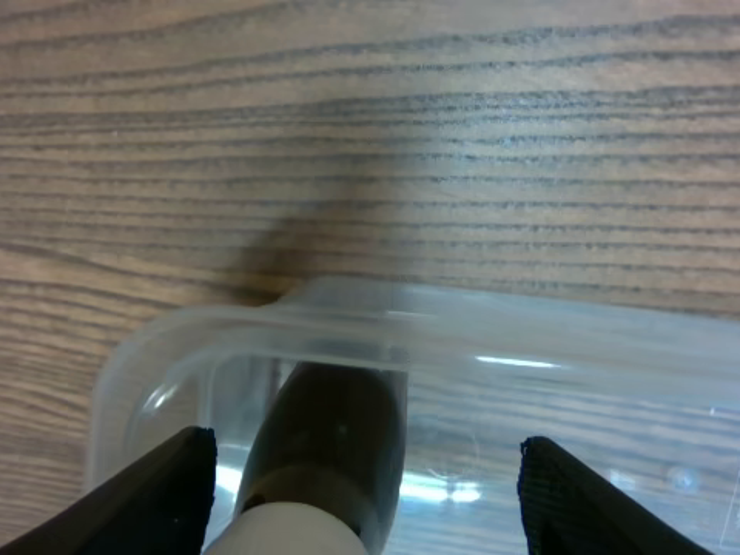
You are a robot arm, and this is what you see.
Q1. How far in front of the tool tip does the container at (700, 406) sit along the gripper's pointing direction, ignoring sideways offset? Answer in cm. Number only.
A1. 6.6

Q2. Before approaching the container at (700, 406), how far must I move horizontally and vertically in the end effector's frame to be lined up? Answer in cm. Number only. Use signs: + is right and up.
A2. [11.8, -4.4]

